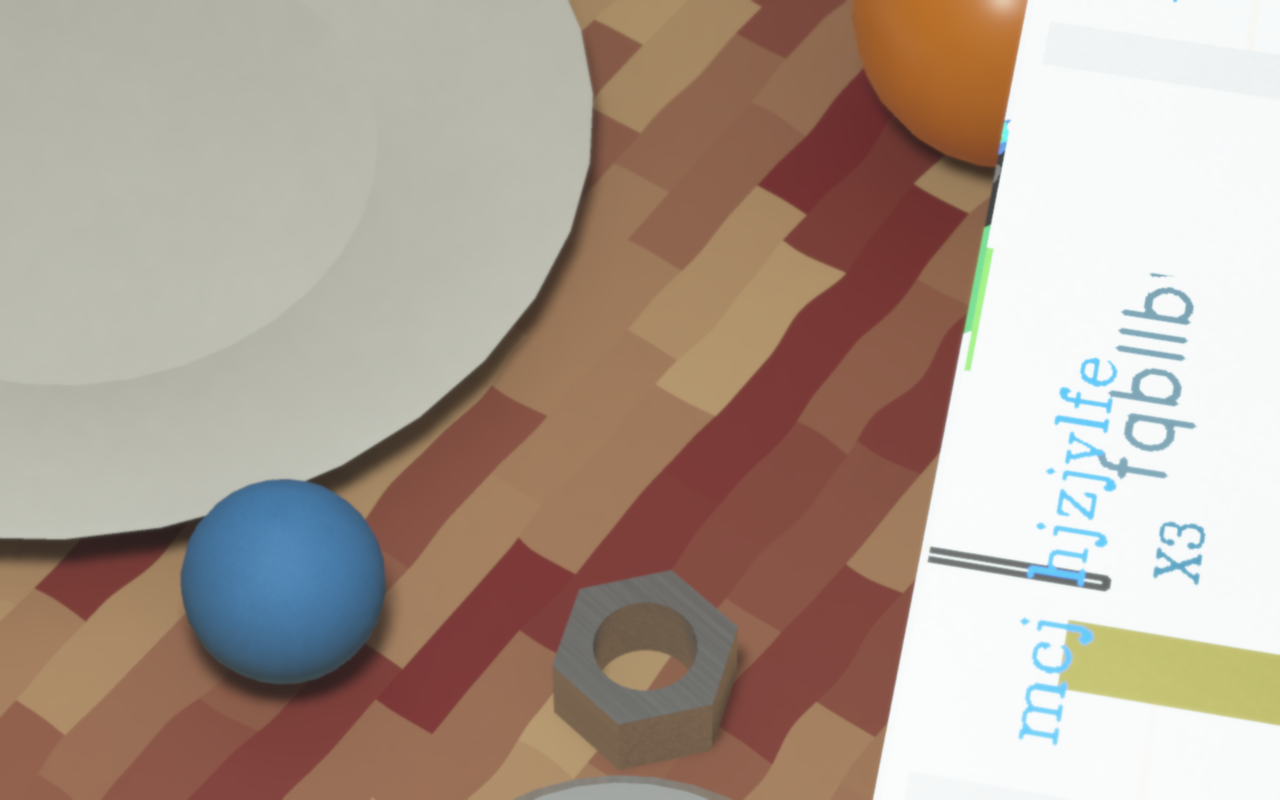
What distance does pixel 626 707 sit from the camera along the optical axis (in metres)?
0.723

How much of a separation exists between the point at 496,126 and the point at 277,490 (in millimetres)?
124

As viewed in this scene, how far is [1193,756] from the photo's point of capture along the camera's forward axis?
390 millimetres

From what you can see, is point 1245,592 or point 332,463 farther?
point 332,463

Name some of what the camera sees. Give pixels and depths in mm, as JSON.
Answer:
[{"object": "ball", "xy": [283, 581], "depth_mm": 718}]

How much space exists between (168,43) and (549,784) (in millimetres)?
209

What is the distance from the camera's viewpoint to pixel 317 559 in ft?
2.362

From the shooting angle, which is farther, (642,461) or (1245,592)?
(642,461)

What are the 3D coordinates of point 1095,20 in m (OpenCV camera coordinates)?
(0.054, -0.045, 0.452)

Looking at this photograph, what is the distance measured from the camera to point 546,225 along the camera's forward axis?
797 mm

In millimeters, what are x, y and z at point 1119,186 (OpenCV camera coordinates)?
(55, -25, 436)

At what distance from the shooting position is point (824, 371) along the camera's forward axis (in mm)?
793

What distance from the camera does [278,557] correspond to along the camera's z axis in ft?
2.357

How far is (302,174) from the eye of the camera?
2.693ft

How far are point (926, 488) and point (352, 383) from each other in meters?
0.119

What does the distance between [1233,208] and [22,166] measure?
1.440 ft

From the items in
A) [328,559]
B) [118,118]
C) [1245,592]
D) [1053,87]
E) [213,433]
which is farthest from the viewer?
[118,118]

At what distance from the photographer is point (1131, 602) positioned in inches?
15.81
